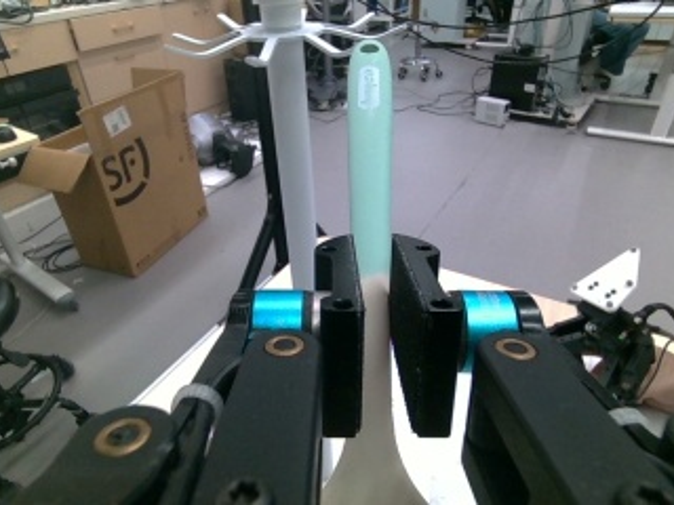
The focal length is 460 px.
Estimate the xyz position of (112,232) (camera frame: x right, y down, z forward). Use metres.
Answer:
(-0.841, -0.075, 1.692)

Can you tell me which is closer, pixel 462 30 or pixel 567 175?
pixel 567 175

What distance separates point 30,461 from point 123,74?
2.155 meters

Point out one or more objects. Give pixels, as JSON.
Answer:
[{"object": "handle", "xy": [369, 148]}]

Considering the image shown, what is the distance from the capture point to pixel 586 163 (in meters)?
2.525

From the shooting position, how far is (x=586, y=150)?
2666 mm

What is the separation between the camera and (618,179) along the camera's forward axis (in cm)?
234.4

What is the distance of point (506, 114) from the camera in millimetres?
3039

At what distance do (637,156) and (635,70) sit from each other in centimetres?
169.2

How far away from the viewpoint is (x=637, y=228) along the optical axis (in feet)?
6.492

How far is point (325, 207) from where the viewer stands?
2250mm

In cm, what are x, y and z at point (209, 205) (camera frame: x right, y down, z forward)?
(-64.1, -23.7, 228.2)

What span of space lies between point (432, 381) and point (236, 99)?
3.388 metres

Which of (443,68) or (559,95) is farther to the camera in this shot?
(443,68)

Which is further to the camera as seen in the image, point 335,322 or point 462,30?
point 462,30

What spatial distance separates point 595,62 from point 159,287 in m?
3.385

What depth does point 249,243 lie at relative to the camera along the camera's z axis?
6.533 feet

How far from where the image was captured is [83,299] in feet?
5.575
